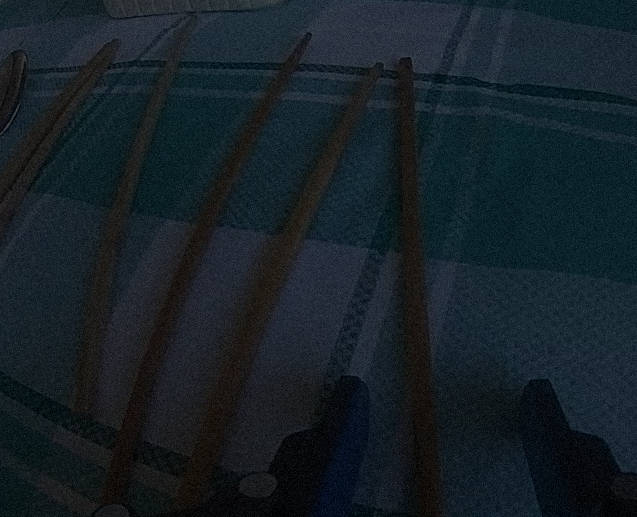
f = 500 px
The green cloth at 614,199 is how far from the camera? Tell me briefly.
The green cloth at 614,199 sits 14.9 cm from the camera.

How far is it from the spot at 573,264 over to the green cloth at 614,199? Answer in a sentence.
The real-world distance between the spot at 573,264 and the green cloth at 614,199 is approximately 3.4 cm.

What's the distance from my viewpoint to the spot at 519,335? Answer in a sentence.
In camera coordinates, the spot at 519,335 has a depth of 12.9 cm.

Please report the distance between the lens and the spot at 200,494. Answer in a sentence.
From the lens, the spot at 200,494 is about 11.9 cm away.

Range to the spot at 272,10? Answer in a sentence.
Looking through the camera, the spot at 272,10 is about 27.0 cm away.

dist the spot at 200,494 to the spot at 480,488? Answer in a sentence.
The spot at 200,494 and the spot at 480,488 are 7.1 cm apart.

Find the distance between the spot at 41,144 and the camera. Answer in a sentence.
From the viewpoint of this photo, the spot at 41,144 is 22.5 cm away.

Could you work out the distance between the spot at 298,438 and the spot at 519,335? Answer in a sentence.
The estimated distance from the spot at 519,335 to the spot at 298,438 is 7.0 cm.

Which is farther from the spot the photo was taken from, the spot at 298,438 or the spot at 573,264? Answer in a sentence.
Between the spot at 298,438 and the spot at 573,264, the more distant from the lens is the spot at 573,264.

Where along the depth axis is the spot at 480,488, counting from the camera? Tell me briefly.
The depth of the spot at 480,488 is 10.8 cm.

